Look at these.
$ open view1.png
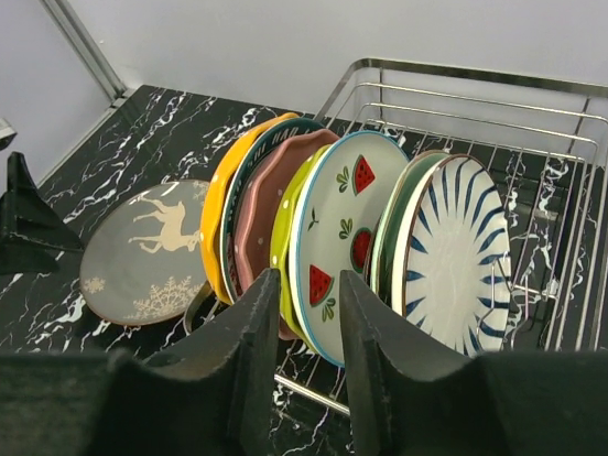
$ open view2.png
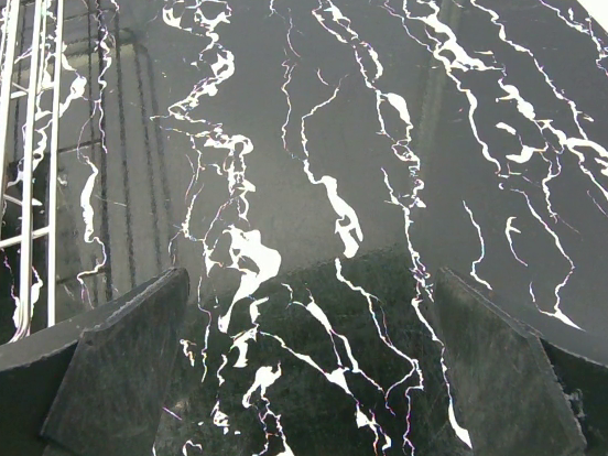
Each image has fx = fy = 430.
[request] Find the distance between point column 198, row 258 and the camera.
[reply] Approx. 23.5 cm
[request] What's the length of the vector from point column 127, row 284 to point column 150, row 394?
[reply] Approx. 12.8 cm
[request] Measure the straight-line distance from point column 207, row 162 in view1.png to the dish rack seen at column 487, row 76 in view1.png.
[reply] Approx. 40.3 cm
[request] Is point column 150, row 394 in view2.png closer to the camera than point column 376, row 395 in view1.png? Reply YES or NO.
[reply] NO
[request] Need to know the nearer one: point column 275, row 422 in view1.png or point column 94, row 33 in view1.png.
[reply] Point column 275, row 422 in view1.png
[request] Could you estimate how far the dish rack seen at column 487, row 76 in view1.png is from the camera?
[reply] Approx. 48.3 cm
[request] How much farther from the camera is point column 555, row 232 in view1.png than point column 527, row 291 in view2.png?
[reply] 26.5 cm
